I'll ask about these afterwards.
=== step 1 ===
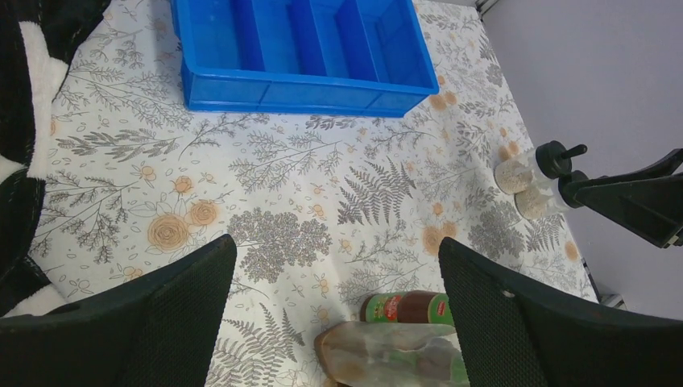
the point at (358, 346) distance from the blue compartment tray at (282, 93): 29.9 centimeters
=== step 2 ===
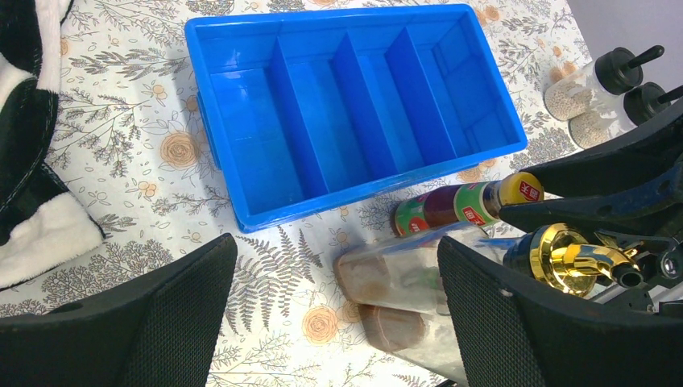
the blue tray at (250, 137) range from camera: 38.6 centimeters
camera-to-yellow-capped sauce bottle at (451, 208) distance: 31.7 centimeters
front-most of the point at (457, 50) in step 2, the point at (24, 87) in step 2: the point at (24, 87) in step 2
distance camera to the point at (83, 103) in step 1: 36.3 centimeters
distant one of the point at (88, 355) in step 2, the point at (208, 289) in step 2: the point at (208, 289) in step 2
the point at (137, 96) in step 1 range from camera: 39.0 centimeters
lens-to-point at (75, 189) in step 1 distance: 33.7 centimeters
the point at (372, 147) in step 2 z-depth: 40.6 centimeters
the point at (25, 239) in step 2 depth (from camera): 29.0 centimeters
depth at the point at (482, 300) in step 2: 10.4 centimeters
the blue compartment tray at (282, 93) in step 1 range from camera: 42.4 centimeters
